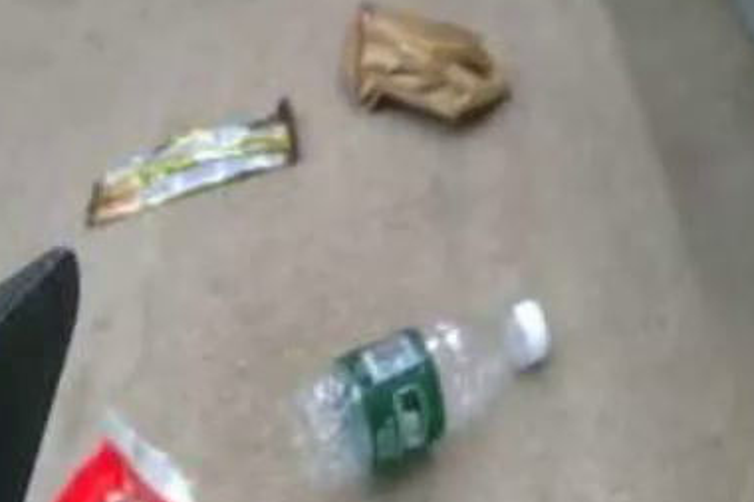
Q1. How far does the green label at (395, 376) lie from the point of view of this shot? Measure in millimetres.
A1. 610 mm.

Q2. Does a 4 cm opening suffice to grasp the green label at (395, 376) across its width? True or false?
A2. False.

